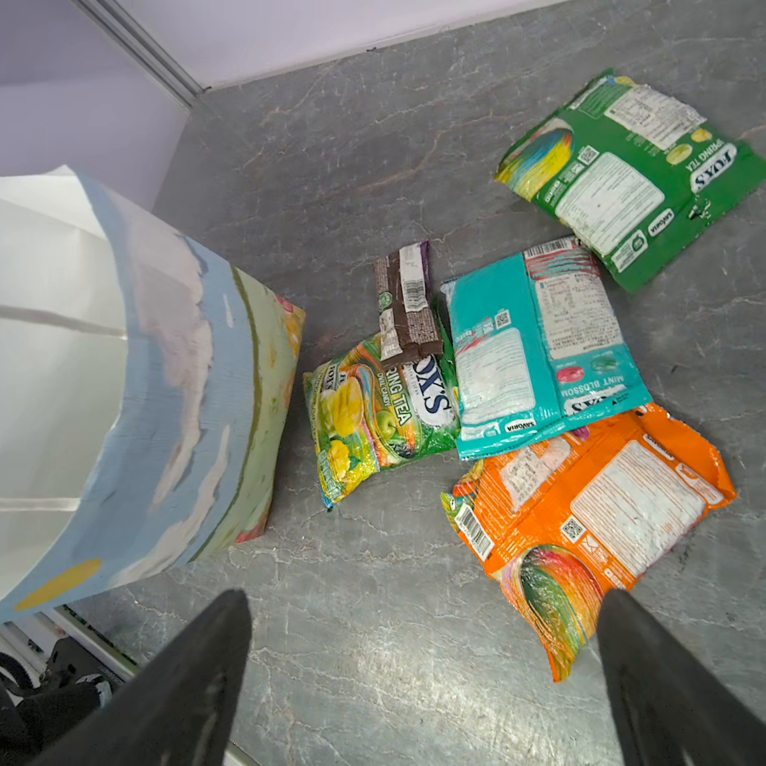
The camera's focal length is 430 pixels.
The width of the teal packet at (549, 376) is 4.6 inches.
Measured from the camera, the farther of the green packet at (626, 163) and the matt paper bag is the green packet.
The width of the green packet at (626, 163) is 5.9 inches.
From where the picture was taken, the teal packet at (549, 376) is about 11.8 inches away.
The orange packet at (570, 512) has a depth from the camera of 10.7 inches.
